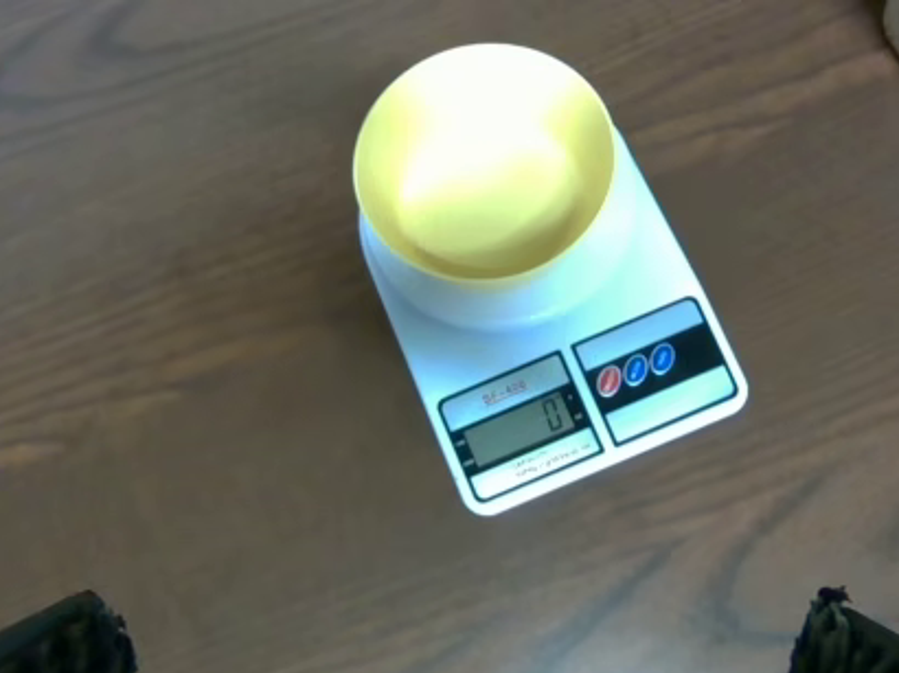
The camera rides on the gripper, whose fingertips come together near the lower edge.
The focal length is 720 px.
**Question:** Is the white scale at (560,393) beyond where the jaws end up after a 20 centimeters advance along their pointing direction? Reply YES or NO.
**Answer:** YES

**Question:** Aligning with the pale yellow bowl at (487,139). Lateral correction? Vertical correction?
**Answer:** Right: 1.1 centimeters; up: 2.9 centimeters

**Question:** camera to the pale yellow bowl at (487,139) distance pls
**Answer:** 36.4 centimeters

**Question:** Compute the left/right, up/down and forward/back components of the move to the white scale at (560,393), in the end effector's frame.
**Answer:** Right: 4.7 centimeters; down: 8.4 centimeters; forward: 24.9 centimeters

